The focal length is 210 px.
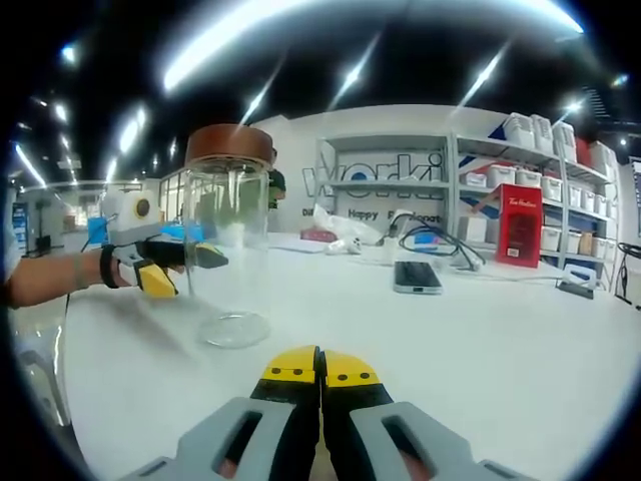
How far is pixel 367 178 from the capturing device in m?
2.773

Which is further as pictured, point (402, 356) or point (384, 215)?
point (384, 215)

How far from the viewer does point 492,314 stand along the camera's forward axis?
200 millimetres

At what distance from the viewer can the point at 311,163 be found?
305.8 centimetres

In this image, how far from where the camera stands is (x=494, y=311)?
209 millimetres

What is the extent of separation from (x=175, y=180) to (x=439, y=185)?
656.4 centimetres

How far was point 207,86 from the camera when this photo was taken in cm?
215.3

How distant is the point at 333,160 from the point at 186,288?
2.917m

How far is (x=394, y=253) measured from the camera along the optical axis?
0.493 metres

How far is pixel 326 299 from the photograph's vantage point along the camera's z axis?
276mm

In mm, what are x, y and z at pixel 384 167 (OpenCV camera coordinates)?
(757, -1051, 2662)

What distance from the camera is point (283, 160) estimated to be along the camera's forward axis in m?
3.221

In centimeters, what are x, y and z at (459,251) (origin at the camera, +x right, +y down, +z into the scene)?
(34.0, 1.2, 47.9)

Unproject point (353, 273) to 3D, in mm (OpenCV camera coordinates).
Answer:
(51, 53, 422)

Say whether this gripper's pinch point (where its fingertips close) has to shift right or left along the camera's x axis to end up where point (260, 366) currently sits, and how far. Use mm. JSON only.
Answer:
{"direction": "left", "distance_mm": 58}

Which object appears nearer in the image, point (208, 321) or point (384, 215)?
point (208, 321)

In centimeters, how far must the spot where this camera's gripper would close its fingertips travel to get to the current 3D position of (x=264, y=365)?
6.3

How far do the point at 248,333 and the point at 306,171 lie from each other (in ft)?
10.469

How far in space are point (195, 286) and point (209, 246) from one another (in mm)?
37

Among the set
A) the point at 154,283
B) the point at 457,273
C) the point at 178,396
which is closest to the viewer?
the point at 178,396

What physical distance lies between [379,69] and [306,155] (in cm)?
169.9

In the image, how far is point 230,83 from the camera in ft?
7.326

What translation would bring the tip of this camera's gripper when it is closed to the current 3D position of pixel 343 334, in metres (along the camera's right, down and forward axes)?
(0.003, 0.026, 0.058)

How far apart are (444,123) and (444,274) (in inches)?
109.52

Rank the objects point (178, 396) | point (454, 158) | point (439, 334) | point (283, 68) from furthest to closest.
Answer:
point (283, 68), point (454, 158), point (439, 334), point (178, 396)

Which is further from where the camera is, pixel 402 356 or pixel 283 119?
pixel 283 119

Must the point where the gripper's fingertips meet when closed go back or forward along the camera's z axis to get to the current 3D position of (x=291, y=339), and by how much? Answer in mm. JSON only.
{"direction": "forward", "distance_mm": 45}
